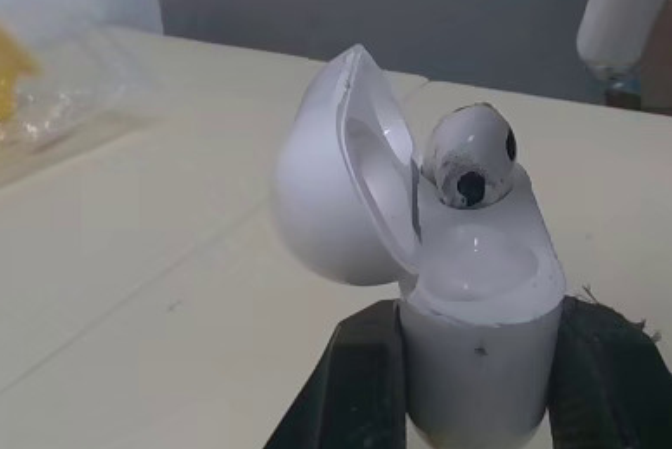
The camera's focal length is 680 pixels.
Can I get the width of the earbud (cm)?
I'd say 1.2 cm.
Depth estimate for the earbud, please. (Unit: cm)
The depth is 8.5 cm.
